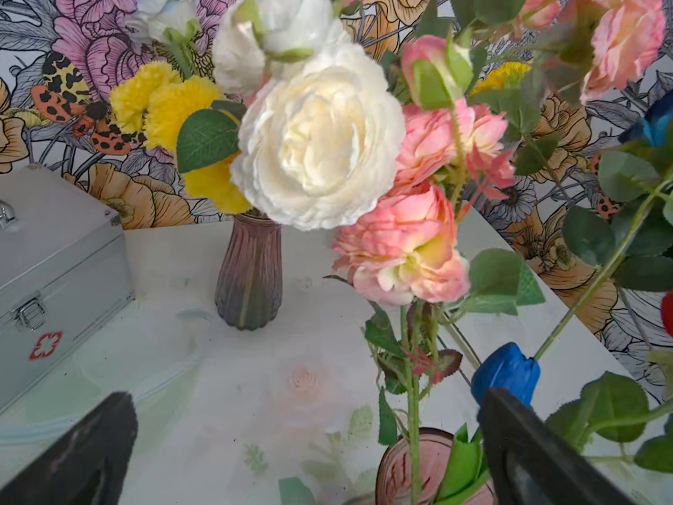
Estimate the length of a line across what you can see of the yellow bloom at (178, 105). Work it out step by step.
True span: about 6.8 cm
Edge pixels: (147, 140), (204, 77)
Apparent span = sqrt((204 - 147)^2 + (140 - 77)^2) = 85 px
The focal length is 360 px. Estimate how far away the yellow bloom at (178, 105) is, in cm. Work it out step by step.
Depth = focal length * true span / apparent span = 360 * 6.8 / 85 = 28.8 cm
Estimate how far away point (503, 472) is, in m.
0.087
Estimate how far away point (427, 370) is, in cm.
22.4
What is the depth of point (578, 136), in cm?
72.3
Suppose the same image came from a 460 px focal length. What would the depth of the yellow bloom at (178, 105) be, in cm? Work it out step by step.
Depth = focal length * true span / apparent span = 460 * 6.8 / 85 = 36.8 cm
